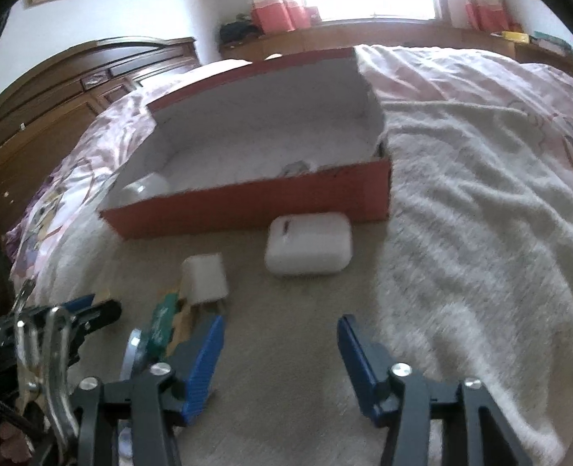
what depth is the spot at (380, 253) at
[A] 0.081 metres [B] 0.160 metres
[B] 0.160 metres
How far apart are the white plug adapter at (205, 279) and the spot at (203, 452) in real space, point to point?
[A] 0.395 metres [B] 0.208 metres [C] 0.110 metres [D] 0.748 metres
[C] 0.110 metres
What's the depth to the white rounded case at (308, 243)?
[A] 0.302 metres [B] 0.583 metres [C] 0.156 metres [D] 0.081 metres
[C] 0.156 metres
Which object, the white plug adapter at (205, 279) or the spot at (228, 402), has more distance to the camera?
[A] the white plug adapter at (205, 279) [B] the spot at (228, 402)
[A] the white plug adapter at (205, 279)
